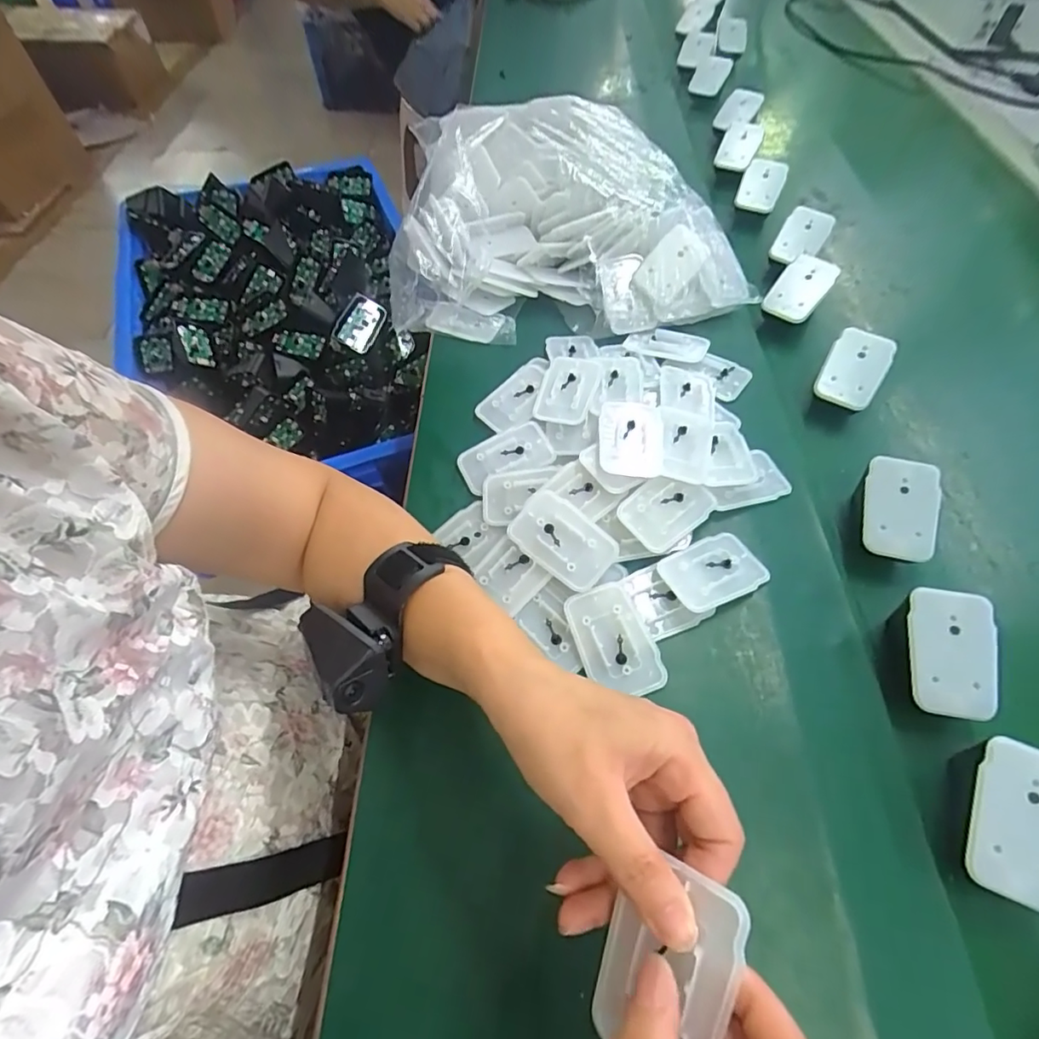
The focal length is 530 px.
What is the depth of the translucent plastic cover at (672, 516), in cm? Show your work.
Endpoints: (640, 542), (704, 486)
Real span ≈ 5.8 cm
Apparent span = √((704 - 640)² + (542 - 486)²) = 85 px
Depth = focal length × real span / apparent span = 530 × 5.8 / 85 = 36.2 cm
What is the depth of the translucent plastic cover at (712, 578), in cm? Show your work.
Endpoints: (673, 592), (752, 553)
Real span ≈ 5.7 cm
Apparent span = √((752 - 673)² + (592 - 553)²) = 88 px
Depth = focal length × real span / apparent span = 530 × 5.7 / 88 = 34.3 cm
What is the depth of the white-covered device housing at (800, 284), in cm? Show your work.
Endpoints: (821, 259), (779, 319)
Real span ≈ 6.6 cm
Apparent span = √((821 - 779)² + (319 - 259)²) = 73 px
Depth = focal length × real span / apparent span = 530 × 6.6 / 73 = 47.9 cm
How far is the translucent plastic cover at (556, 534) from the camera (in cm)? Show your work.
Endpoints: (522, 508), (604, 574)
Real span ≈ 7.0 cm
Apparent span = √((604 - 522)² + (574 - 508)²) = 105 px
Depth = focal length × real span / apparent span = 530 × 7.0 / 105 = 35.3 cm
